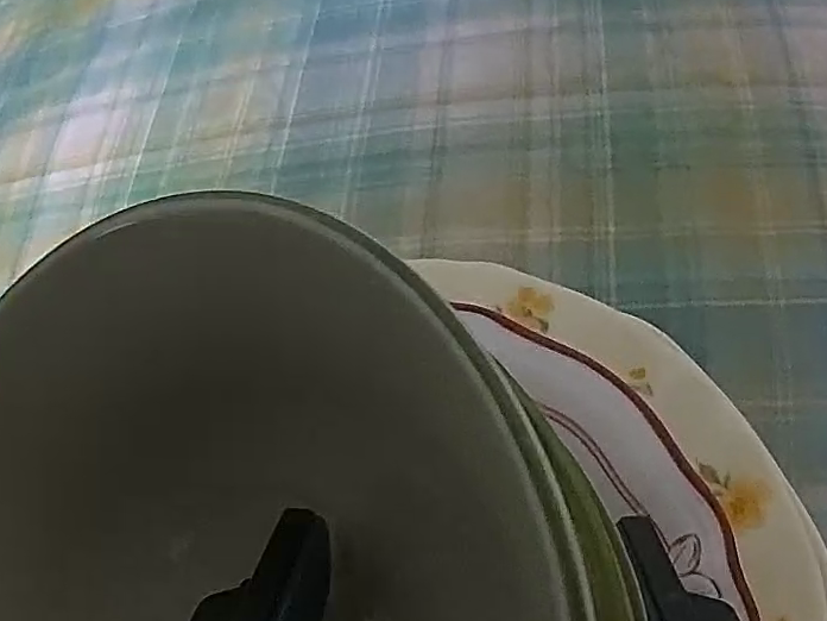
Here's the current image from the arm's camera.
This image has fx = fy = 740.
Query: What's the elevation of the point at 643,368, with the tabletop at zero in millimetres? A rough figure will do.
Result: 41
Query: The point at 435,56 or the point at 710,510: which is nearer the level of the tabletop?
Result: point at 435,56
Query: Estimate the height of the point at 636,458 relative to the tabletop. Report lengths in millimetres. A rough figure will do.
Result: 49
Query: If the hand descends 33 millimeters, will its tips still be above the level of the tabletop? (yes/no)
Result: Yes.
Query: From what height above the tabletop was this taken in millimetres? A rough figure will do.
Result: 196
